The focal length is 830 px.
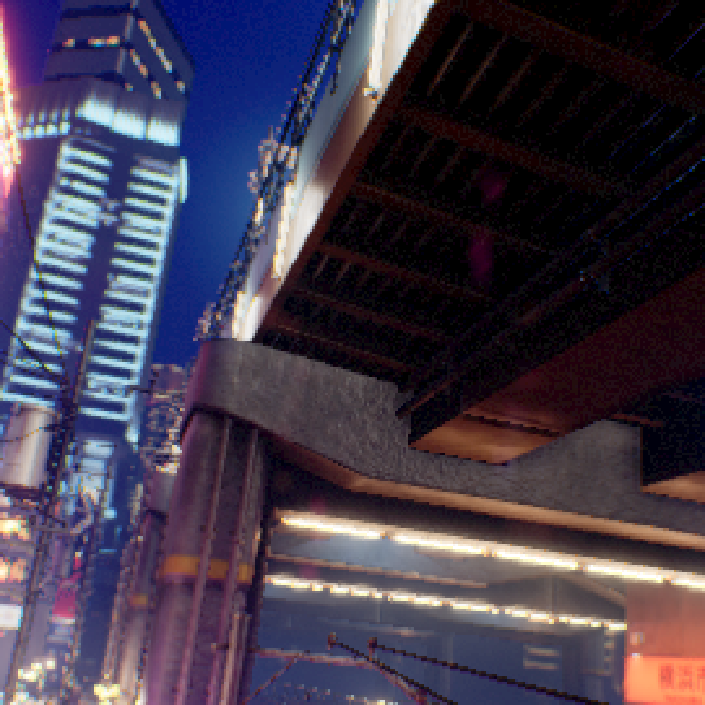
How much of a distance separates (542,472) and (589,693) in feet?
145

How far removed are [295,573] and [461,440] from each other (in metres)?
16.4

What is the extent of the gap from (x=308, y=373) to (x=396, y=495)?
332 cm

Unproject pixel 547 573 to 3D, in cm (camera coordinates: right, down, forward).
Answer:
(771, 873, 3178)

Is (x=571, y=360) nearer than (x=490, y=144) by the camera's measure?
No

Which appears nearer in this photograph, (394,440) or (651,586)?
(394,440)

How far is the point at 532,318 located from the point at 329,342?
203 inches

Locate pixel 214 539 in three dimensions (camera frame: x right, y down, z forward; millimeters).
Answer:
(-2538, 3542, 15474)

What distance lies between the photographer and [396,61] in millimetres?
8915

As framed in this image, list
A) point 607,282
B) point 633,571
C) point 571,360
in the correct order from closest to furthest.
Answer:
point 607,282 < point 571,360 < point 633,571

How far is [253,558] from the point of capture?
15.7 m

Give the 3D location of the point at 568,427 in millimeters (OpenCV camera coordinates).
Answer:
(3849, 1369, 14493)

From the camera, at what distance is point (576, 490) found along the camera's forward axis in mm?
17402

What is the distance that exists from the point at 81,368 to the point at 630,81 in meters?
13.2

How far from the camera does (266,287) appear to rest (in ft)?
51.8

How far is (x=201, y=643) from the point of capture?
49.0ft

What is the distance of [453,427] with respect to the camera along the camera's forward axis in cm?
1529

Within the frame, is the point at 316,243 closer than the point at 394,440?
Yes

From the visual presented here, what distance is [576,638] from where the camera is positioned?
56240 mm

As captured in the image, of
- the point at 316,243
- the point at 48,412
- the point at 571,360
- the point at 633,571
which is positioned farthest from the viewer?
the point at 633,571

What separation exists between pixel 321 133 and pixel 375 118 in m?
3.36

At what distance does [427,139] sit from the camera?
34.1ft

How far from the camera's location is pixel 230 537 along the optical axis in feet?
51.1
